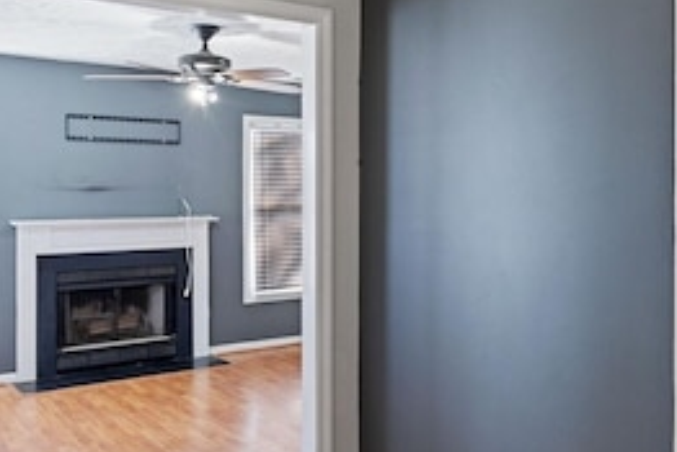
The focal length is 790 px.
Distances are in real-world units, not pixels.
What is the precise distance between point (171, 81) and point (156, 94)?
202mm

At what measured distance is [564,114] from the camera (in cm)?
218

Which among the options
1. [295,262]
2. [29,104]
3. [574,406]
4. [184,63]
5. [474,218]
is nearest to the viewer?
[574,406]

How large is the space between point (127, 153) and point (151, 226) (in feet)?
2.03

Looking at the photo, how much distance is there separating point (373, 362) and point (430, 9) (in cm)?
137

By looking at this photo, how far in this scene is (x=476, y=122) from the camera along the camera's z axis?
8.34ft

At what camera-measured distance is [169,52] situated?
5.99 m

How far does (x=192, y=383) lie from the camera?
623 cm

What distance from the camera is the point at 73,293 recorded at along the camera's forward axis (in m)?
6.60

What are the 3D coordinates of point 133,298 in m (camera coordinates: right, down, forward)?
(-1.64, 0.59, 6.92)

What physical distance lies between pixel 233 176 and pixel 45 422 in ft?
8.86

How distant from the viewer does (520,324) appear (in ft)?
7.74

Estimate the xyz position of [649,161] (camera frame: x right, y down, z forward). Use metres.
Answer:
(0.80, -0.17, 1.90)

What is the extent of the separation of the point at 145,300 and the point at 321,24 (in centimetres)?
441

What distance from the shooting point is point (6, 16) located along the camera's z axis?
4990mm

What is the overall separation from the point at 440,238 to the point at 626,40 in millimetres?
1009

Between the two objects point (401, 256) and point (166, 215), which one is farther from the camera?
point (166, 215)

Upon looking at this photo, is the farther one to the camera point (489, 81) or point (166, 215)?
point (166, 215)

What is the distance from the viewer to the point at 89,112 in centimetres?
658

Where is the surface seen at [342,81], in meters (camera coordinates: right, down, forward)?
(0.03, -0.57, 3.13)

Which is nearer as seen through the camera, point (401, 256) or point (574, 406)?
point (574, 406)

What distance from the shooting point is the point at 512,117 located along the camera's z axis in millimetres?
2380

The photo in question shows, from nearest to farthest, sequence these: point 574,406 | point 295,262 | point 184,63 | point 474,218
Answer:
point 574,406
point 474,218
point 184,63
point 295,262
